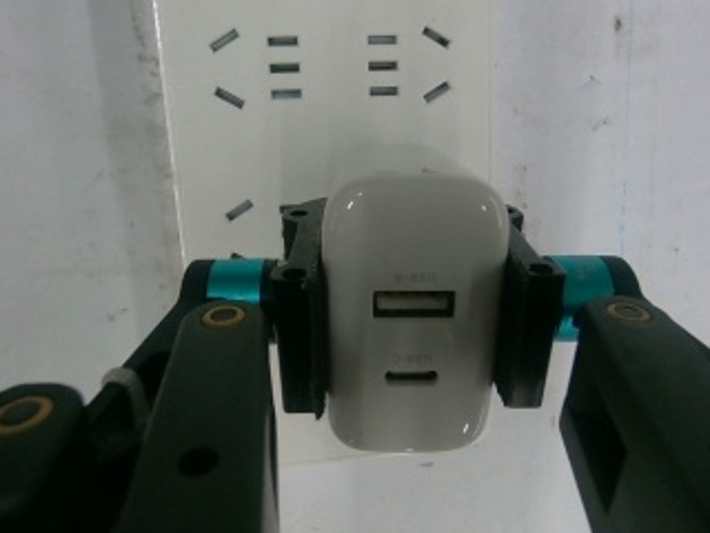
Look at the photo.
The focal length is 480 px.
the charger located at (409, 323) depth value (m)	0.085
the charger located at (409, 323) to the power strip located at (333, 101) straight line (m)	0.068
farther from lens, the spot at (604, 47) or the power strip located at (333, 101)	spot at (604, 47)
the spot at (411, 232) ↔ the spot at (604, 47) distance (m)	0.128
the spot at (65, 43) observed depth (m)	0.141
lens-to-spot at (291, 147) distance (m)	0.126
